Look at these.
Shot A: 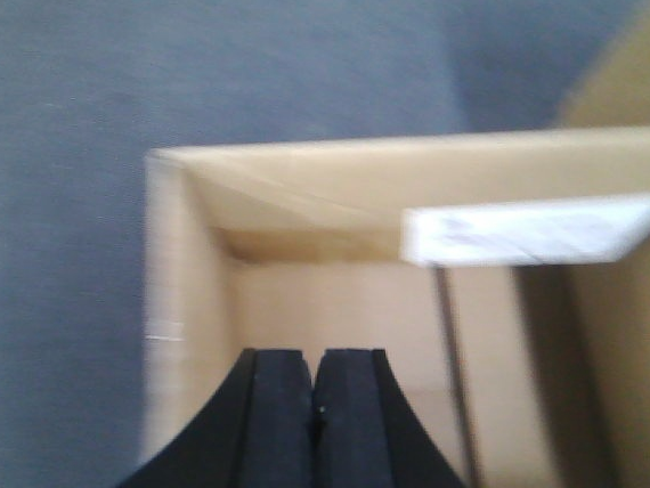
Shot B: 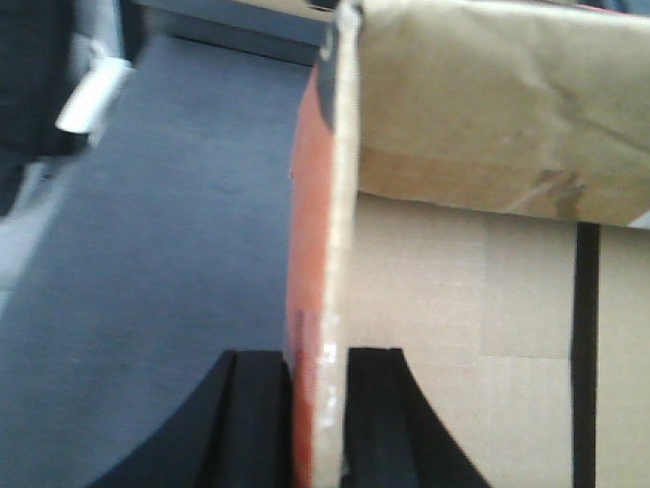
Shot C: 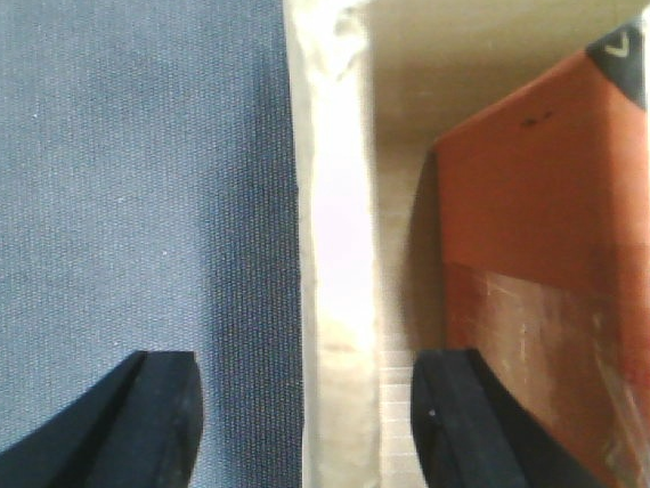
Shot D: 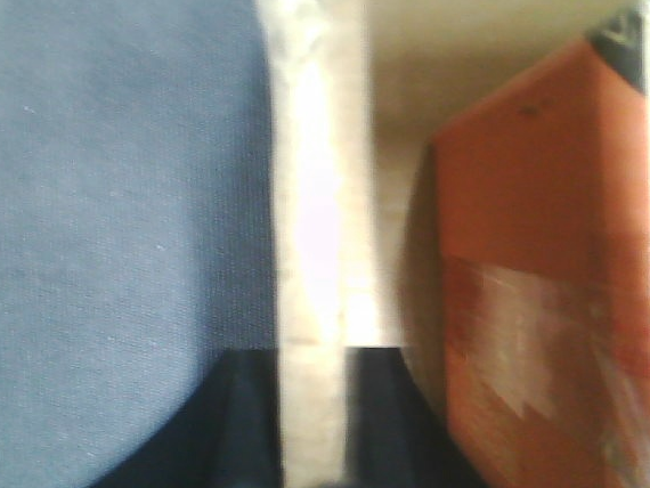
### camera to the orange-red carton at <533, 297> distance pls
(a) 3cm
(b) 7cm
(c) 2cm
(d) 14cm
d

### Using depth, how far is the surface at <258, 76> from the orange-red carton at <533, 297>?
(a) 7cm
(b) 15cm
b

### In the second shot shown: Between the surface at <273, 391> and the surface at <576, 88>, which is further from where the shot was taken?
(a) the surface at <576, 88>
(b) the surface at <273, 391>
a

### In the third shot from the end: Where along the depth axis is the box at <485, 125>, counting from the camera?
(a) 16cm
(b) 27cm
a

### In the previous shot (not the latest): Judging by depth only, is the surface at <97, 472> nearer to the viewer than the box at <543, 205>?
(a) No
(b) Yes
b

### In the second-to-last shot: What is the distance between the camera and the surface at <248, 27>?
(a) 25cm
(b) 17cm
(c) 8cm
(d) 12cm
a

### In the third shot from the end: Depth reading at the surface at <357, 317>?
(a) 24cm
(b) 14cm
a

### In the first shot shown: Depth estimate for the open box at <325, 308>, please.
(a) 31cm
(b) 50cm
a

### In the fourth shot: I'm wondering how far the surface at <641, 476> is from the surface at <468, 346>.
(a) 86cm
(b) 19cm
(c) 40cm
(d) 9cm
d

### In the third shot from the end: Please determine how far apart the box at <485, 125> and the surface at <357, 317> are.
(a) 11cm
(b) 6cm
a

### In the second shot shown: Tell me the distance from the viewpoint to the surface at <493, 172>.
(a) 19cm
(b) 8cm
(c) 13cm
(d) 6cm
a

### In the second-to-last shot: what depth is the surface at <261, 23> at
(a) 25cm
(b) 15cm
a

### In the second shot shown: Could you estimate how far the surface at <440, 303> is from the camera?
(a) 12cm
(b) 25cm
b

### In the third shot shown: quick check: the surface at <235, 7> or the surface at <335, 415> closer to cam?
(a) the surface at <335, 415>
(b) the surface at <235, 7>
a

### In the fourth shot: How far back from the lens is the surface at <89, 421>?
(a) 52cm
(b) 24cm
b

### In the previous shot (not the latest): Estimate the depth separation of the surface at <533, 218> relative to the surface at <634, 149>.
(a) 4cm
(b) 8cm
a

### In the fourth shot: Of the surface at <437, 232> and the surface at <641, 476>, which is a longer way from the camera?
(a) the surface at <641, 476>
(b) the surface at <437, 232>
b

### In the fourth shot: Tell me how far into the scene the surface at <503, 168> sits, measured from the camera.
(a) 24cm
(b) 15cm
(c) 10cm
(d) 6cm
b

